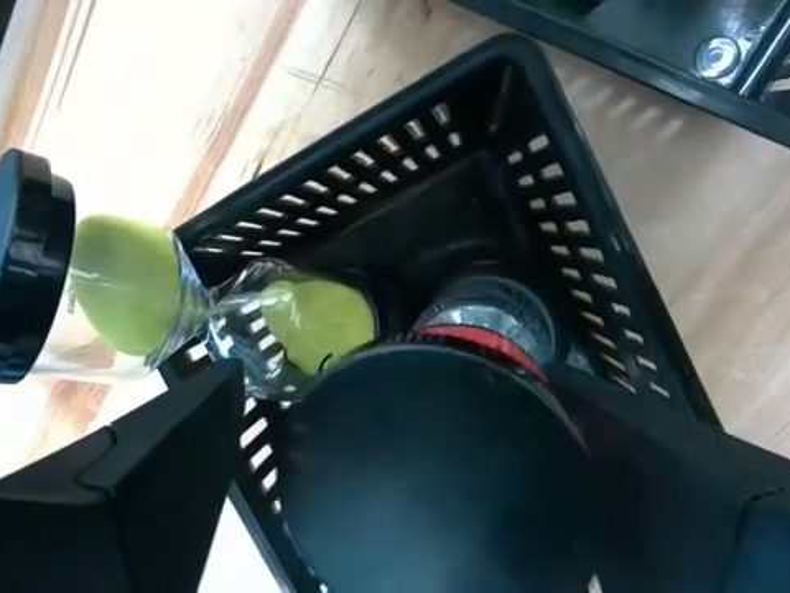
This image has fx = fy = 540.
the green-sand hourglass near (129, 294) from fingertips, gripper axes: left: 4.8 cm, up: 2.4 cm and back: 0.7 cm
